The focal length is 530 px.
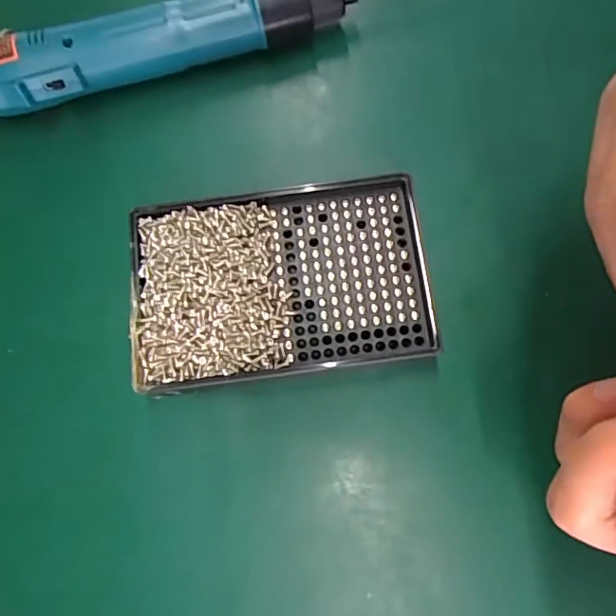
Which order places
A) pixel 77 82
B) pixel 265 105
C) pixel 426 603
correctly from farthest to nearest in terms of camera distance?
pixel 265 105 > pixel 77 82 > pixel 426 603

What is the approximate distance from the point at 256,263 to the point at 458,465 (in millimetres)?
134

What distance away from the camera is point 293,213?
0.860 ft

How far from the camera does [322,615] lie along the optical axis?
0.238m

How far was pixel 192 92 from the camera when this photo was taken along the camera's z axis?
0.289m

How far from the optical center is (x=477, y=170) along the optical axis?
0.284 metres

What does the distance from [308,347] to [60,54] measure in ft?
0.628

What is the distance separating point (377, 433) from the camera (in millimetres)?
255

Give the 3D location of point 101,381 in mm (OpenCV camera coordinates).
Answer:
(-103, 36, 265)

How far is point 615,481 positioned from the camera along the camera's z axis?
146 mm

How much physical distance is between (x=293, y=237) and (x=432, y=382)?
3.87 inches

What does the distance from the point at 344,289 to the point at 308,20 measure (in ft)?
0.490

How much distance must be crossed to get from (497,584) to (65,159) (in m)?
0.299

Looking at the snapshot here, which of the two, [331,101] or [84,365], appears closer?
[84,365]

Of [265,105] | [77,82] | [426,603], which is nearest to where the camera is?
[426,603]

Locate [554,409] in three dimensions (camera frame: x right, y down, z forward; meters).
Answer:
(0.115, 0.047, 0.248)

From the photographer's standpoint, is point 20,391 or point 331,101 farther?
point 331,101

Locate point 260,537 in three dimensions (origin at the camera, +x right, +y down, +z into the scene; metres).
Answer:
(-0.022, 0.106, 0.247)

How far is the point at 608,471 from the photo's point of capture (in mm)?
146

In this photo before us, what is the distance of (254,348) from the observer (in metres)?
0.245

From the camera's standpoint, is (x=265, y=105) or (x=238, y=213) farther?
(x=265, y=105)

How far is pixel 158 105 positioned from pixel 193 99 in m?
0.019

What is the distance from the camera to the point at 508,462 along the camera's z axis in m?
0.245
